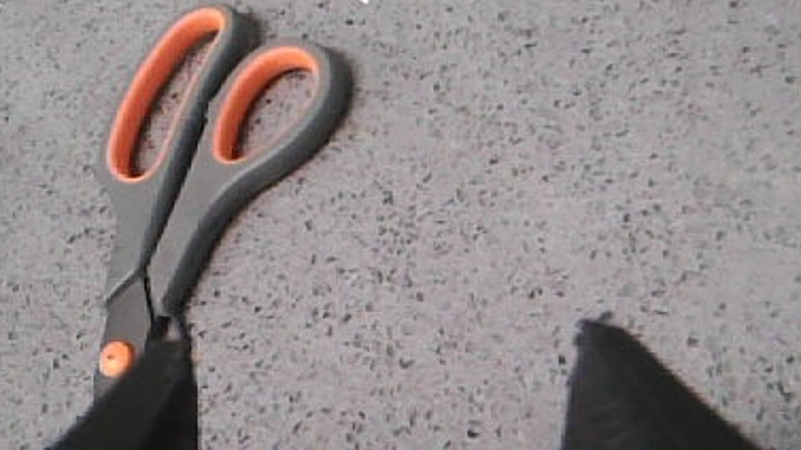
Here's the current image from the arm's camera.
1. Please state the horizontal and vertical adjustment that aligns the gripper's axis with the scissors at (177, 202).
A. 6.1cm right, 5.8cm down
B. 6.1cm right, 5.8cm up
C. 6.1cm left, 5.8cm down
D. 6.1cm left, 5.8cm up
C
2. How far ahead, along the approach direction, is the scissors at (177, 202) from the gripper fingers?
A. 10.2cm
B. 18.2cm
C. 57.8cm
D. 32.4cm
B
